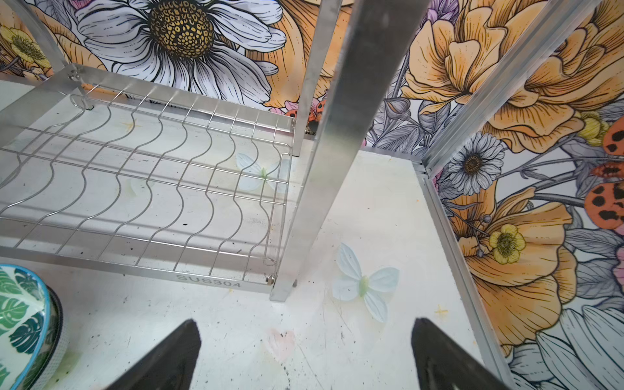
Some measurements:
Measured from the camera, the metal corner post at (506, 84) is 40cm away.
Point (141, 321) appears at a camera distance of 24cm.
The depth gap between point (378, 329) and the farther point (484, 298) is 11cm.
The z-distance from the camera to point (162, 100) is 38cm.
